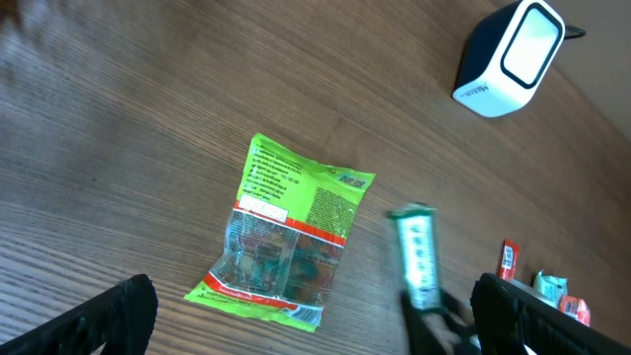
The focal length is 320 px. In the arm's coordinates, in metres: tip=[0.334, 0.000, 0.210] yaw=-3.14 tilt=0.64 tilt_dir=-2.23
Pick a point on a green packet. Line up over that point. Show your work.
Green packet: at (266, 282)
Where the gripper would land: (214, 220)
Error right in the picture ≈ 0.042 m
Error up in the picture ≈ -0.055 m
Picture right, in the arm's axes = (cos(yaw), sin(yaw)) = (cos(-3.14), sin(-3.14)) = (-1.000, -0.002)
Picture up, in the arm's axes = (-sin(yaw), cos(yaw)) = (0.002, -1.000)
Move = error right × picture right + error up × picture up = 0.042 × (-1.000, -0.002) + (-0.055) × (0.002, -1.000) = (-0.042, 0.055) m
Target = tip + move = (0.334, 0.000) + (-0.042, 0.055) = (0.292, 0.055) m
Distance to move = √((-0.042)² + 0.055²) = 0.069 m
Lined up before moving (within 0.02 m)? 0.069 ≥ 0.02, so no
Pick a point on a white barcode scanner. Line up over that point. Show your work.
White barcode scanner: at (514, 43)
Where the gripper would land: (214, 220)
Error right in the picture ≈ 0.323 m
Error up in the picture ≈ 0.202 m
Picture right, in the arm's axes = (cos(yaw), sin(yaw)) = (cos(-3.14), sin(-3.14)) = (-1.000, -0.002)
Picture up, in the arm's axes = (-sin(yaw), cos(yaw)) = (0.002, -1.000)
Move = error right × picture right + error up × picture up = 0.323 × (-1.000, -0.002) + 0.202 × (0.002, -1.000) = (-0.323, -0.203) m
Target = tip + move = (0.334, 0.000) + (-0.323, -0.203) = (0.011, -0.203) m
Distance to move = √((-0.323)² + (-0.203)²) = 0.381 m
Lined up before moving (within 0.02 m)? 0.381 ≥ 0.02, so no
